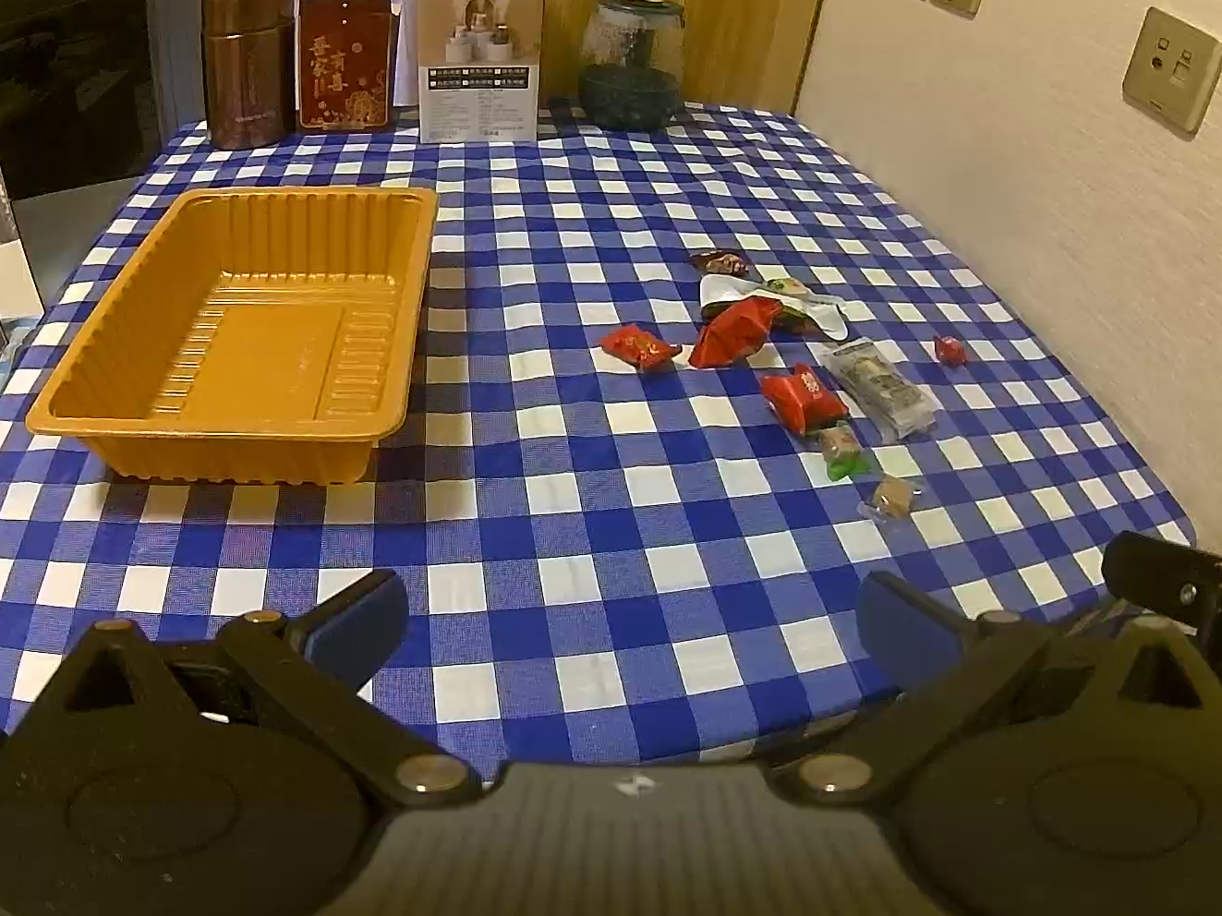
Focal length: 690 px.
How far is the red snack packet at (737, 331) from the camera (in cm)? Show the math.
Real size ≈ 7.5 cm
Edges: (689, 360), (781, 306)
Apparent size = √((781 - 689)² + (360 - 306)²) = 107 px
Distance from the camera = focal length · real size / apparent size = 690 · 7.5 / 107 = 48.4 cm
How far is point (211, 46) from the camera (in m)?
0.584
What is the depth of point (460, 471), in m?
0.375
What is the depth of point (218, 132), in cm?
64.7
